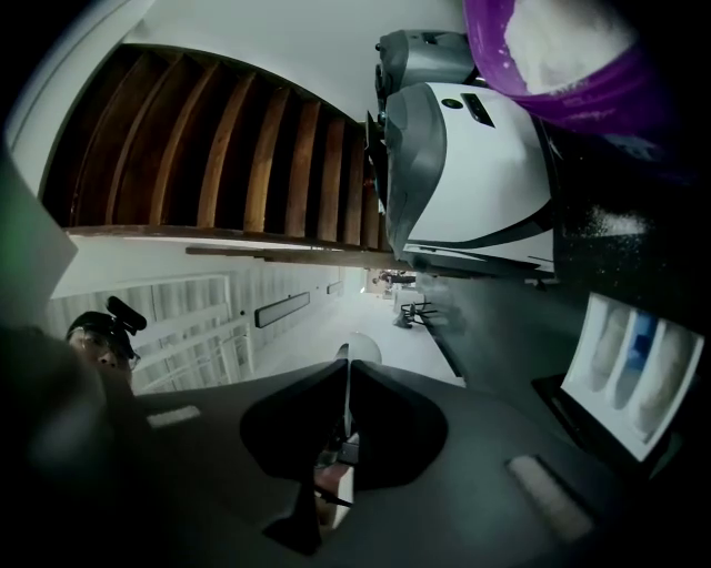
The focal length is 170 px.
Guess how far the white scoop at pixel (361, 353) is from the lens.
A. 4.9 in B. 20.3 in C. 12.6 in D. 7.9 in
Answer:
A. 4.9 in
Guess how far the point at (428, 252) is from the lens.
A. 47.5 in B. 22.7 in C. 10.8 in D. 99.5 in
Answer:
B. 22.7 in
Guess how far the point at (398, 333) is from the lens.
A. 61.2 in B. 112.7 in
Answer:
B. 112.7 in
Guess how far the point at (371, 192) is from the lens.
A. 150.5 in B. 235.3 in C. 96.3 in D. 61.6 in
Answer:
D. 61.6 in
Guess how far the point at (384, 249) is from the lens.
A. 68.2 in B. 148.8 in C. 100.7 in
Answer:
A. 68.2 in
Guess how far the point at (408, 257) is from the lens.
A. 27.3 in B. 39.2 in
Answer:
A. 27.3 in
